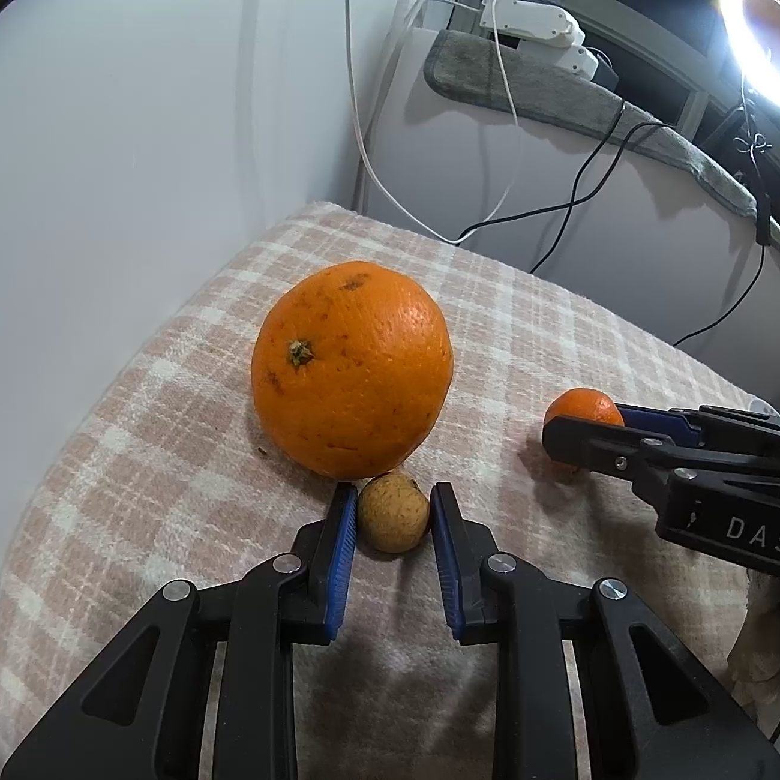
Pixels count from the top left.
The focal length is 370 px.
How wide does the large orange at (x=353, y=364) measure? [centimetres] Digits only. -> 6.1
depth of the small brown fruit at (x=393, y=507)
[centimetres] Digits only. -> 10.9
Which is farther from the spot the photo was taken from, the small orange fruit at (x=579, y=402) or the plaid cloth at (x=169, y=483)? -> small orange fruit
